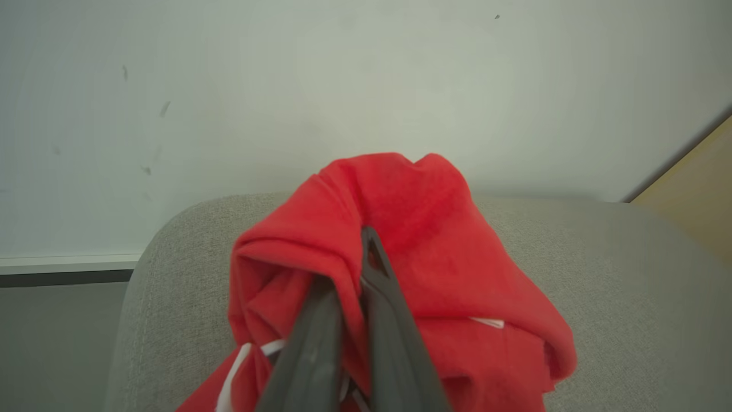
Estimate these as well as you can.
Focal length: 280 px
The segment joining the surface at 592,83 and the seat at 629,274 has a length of 10.6 inches.
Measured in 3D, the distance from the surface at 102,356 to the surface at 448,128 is 23.5 inches.
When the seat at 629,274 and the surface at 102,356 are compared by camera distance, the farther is the surface at 102,356.
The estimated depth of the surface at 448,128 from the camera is 15.4 inches.
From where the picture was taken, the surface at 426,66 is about 12.5 inches away.
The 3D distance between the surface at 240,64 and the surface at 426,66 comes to 8.0 inches.
